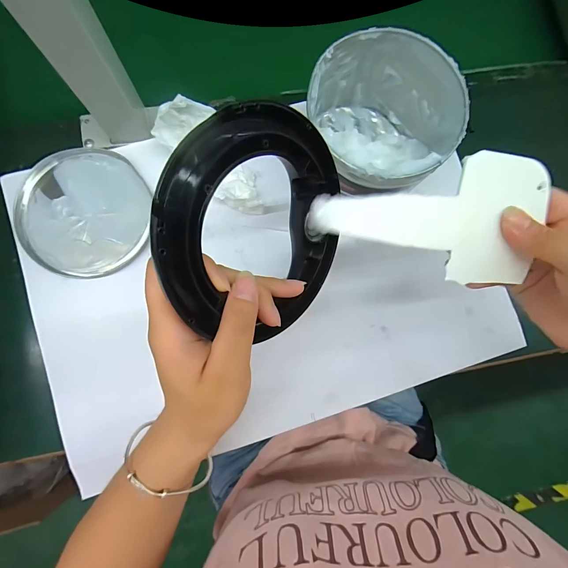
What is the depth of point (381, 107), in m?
0.248
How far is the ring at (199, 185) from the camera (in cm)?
18.5
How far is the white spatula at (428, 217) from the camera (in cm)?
20.1
